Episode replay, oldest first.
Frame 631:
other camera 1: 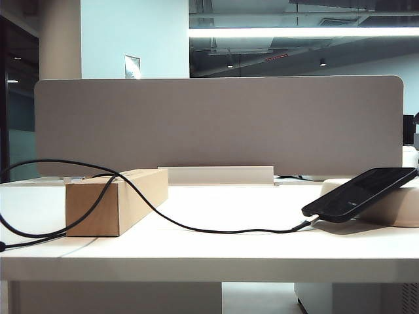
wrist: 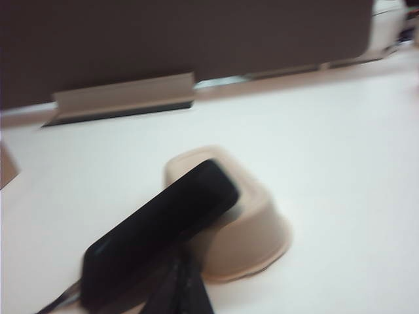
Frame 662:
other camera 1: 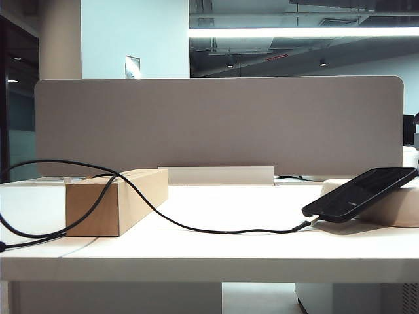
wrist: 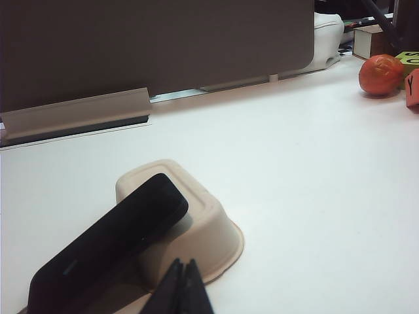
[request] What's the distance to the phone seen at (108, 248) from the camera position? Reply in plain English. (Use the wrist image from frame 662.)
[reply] I'd estimate 26.2 cm.
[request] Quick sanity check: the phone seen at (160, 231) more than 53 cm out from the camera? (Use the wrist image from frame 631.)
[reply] no
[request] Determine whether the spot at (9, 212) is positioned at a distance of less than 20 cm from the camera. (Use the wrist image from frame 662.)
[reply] no
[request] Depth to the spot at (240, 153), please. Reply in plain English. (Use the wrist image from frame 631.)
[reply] 46.6 cm, roughly.
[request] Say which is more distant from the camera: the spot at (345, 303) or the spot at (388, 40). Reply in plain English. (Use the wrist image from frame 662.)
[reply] I'd go with the spot at (388, 40).
